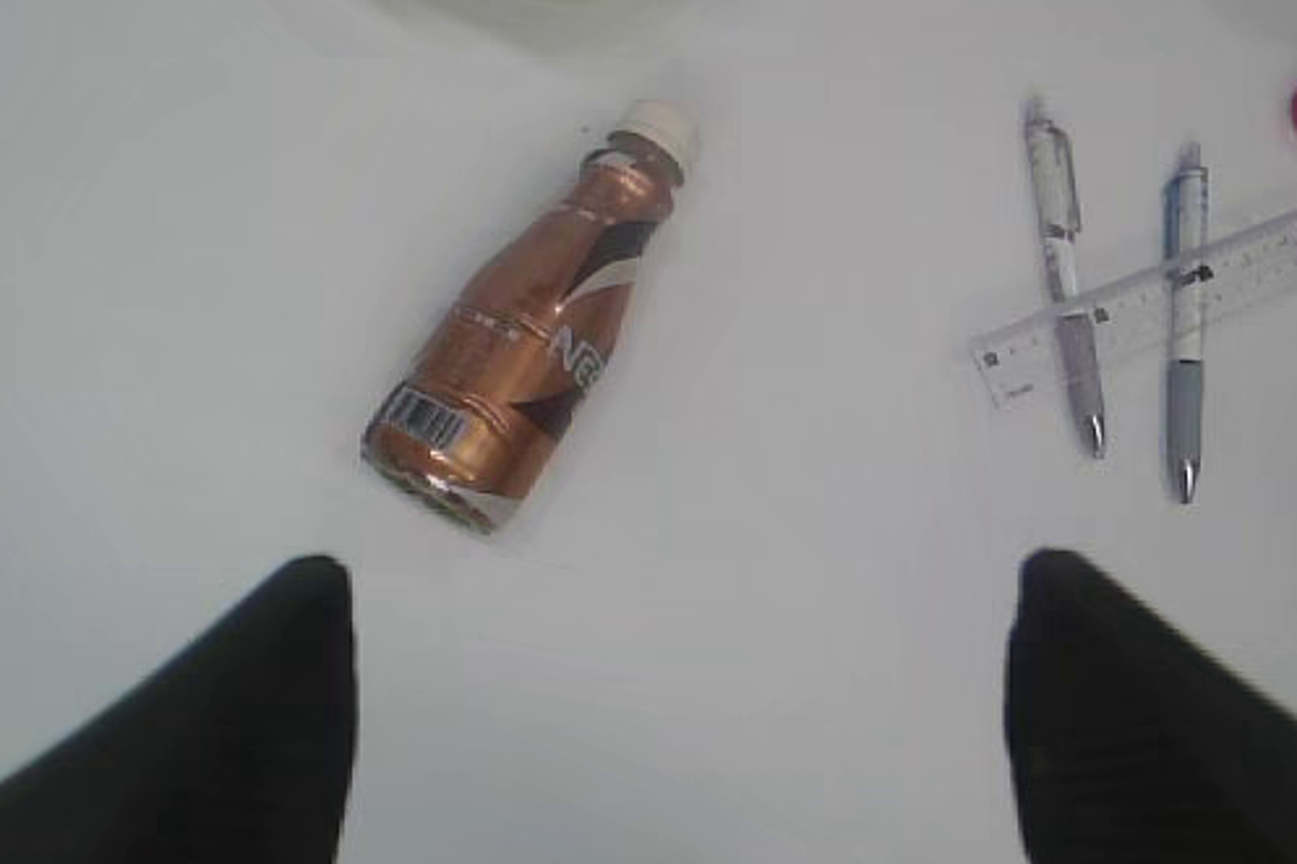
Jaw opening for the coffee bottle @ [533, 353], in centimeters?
approx. 5 centimeters
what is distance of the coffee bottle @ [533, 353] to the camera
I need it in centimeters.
approx. 42 centimeters
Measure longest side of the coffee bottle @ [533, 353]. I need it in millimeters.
approx. 160 millimeters
